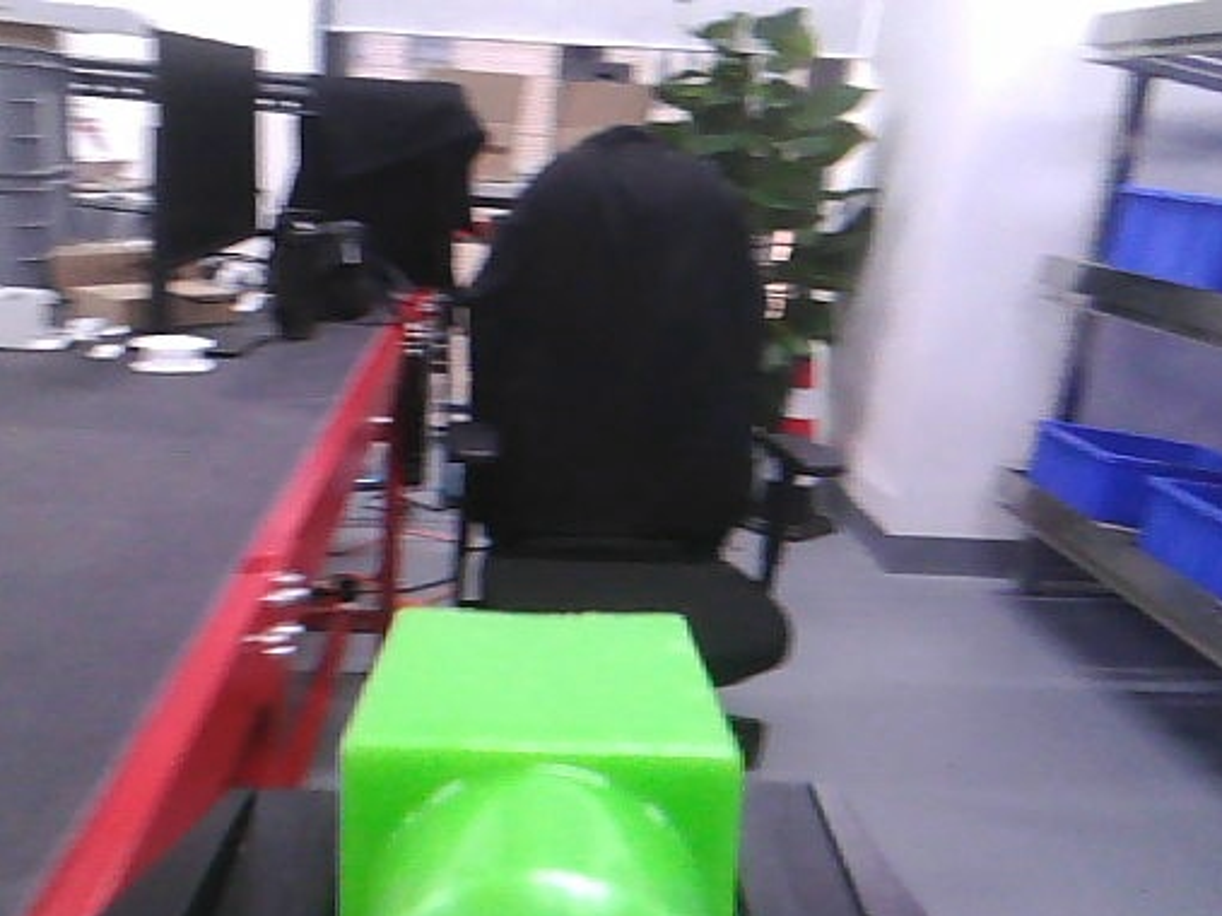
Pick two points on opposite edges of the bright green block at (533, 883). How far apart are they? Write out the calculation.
Physical size ≈ 3.0 cm
Edges: (339, 882), (732, 886)
Size in pixels = sqrt((732 - 339)^2 + (886 - 882)^2) = 393 px
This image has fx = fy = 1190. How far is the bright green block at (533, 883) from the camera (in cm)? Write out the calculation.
Depth = focal length * physical size / size in pixels = 1190 * 3.0 / 393 = 9.1 cm
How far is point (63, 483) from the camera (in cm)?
125.2
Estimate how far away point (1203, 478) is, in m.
2.534
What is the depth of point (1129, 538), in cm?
251.1
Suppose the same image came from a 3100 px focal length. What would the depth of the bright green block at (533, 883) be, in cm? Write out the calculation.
Depth = focal length * physical size / size in pixels = 3100 * 3.0 / 393 = 23.7 cm
